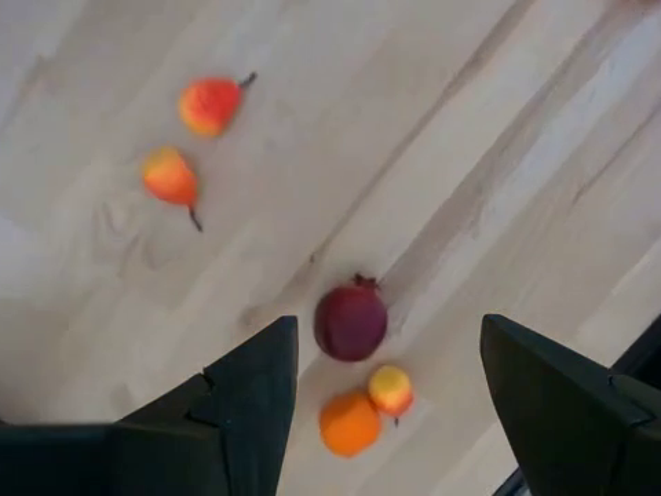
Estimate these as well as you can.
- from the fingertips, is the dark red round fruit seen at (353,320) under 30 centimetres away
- Yes.
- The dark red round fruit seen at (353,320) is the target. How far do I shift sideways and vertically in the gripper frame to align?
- 0.6 centimetres to the left, then 8.0 centimetres down.
